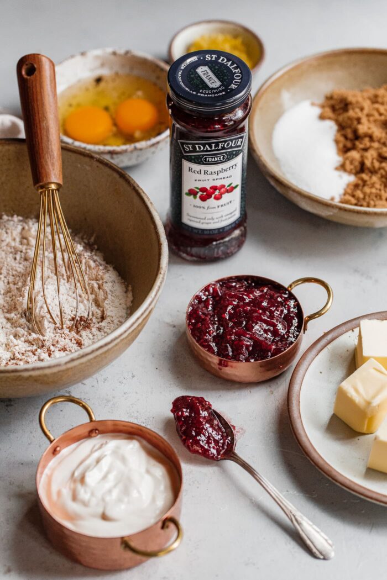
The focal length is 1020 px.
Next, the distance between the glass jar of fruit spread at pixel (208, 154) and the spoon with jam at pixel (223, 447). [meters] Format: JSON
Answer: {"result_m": 0.20}
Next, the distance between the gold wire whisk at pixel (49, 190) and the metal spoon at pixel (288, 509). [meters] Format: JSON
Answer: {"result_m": 0.25}
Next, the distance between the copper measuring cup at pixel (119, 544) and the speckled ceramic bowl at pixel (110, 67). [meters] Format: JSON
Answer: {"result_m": 0.46}
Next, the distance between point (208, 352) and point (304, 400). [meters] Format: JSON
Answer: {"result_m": 0.07}
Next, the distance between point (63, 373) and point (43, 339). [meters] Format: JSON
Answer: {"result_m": 0.06}
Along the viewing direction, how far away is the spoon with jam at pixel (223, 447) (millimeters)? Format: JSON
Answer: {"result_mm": 638}
